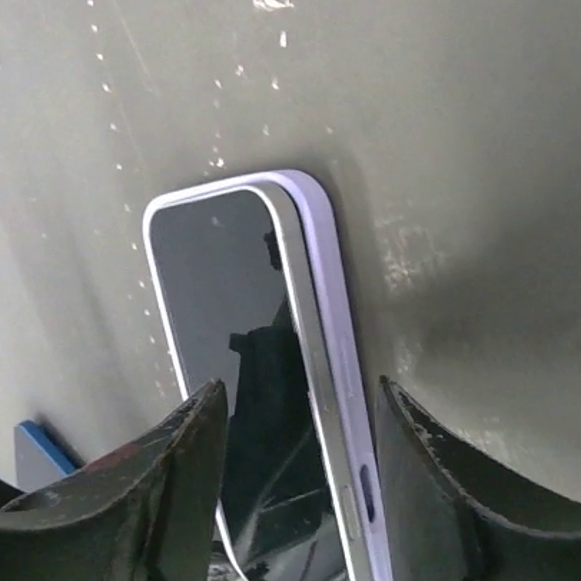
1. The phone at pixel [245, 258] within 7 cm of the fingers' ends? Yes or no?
Yes.
